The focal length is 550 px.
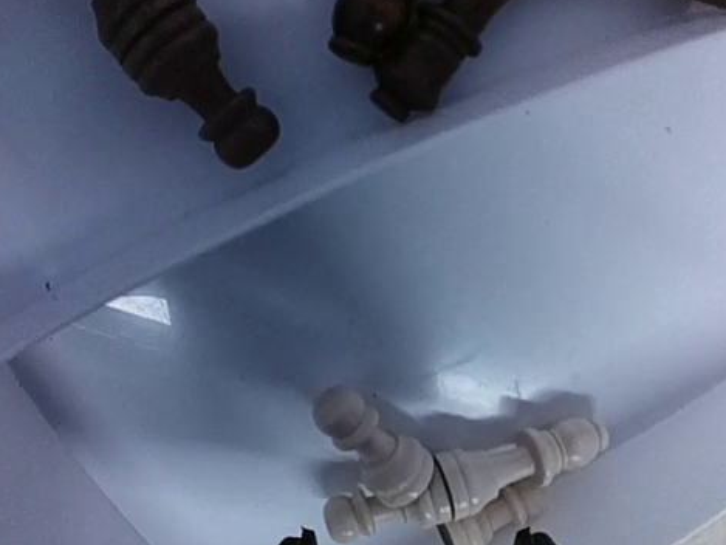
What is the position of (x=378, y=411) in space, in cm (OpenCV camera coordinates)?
(0.3, 3.0, 11.6)

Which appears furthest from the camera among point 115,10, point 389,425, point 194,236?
point 389,425

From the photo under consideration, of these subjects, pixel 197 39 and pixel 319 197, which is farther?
pixel 319 197

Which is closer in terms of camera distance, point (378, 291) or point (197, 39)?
point (197, 39)

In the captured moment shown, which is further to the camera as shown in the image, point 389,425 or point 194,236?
point 389,425

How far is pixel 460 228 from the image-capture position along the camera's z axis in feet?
0.35

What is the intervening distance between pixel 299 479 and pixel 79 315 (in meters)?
0.06

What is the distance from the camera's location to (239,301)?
10.4cm

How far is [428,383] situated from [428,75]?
64 mm

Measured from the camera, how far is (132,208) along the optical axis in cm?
9.5

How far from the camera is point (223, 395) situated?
0.11 metres

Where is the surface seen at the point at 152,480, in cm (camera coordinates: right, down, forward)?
(-4.9, 4.7, 11.4)

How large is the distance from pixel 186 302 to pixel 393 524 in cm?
7.4

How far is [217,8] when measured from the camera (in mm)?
87

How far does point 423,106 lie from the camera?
0.284 ft

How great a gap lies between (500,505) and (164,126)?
110 mm

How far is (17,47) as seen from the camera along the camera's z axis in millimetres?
82

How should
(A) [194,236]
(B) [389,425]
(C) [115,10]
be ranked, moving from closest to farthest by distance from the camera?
(C) [115,10] → (A) [194,236] → (B) [389,425]

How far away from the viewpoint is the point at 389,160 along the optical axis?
3.85 inches

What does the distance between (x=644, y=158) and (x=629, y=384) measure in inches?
2.26

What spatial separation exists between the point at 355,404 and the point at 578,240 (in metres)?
0.06

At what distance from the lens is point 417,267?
10.7 cm

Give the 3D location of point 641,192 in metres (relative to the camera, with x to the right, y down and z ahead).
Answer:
(0.062, -0.018, 0.110)
